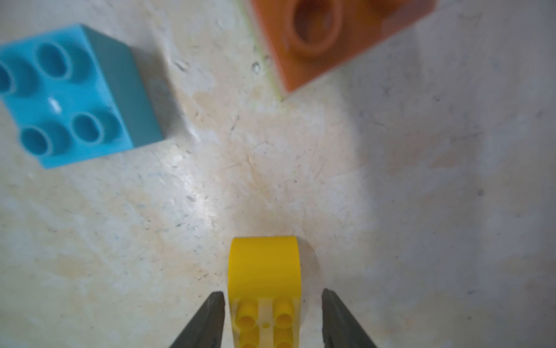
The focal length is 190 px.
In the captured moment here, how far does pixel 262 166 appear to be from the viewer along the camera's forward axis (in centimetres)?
8.3

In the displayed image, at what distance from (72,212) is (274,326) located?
0.332 feet

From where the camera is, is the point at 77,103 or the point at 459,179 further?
the point at 459,179

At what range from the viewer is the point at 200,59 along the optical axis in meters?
0.070

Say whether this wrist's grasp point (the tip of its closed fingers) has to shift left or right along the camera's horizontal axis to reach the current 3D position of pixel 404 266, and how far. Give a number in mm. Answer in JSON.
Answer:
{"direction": "right", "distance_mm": 68}

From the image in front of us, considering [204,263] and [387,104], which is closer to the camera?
[387,104]

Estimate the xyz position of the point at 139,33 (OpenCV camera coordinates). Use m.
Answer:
(-0.046, -0.047, 0.067)

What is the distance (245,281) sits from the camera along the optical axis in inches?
3.00

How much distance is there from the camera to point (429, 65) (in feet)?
0.240

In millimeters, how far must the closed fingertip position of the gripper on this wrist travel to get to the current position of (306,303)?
24

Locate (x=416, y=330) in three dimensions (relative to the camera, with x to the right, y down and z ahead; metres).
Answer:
(0.086, 0.084, 0.118)

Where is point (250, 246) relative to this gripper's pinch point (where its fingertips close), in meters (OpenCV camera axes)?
(-0.011, -0.025, -0.012)

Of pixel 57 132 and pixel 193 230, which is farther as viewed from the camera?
pixel 193 230

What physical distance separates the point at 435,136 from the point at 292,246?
0.074 meters

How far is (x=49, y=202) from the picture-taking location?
3.38 inches

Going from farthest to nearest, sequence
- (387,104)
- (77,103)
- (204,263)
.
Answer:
(204,263) > (387,104) > (77,103)

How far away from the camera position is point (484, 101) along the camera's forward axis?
78 millimetres

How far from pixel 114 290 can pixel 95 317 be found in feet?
0.078

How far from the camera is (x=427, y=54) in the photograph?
0.072m

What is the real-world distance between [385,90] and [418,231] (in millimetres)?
66

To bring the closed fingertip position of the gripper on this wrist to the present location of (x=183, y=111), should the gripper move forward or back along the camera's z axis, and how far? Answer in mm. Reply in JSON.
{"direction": "back", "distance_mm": 20}

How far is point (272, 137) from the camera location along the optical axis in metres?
0.079

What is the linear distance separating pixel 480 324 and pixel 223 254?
0.524ft

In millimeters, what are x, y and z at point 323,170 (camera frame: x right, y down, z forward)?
(21, -5, 84)

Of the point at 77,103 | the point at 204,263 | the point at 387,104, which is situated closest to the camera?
the point at 77,103

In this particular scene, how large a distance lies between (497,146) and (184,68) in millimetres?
132

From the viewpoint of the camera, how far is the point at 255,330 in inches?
3.23
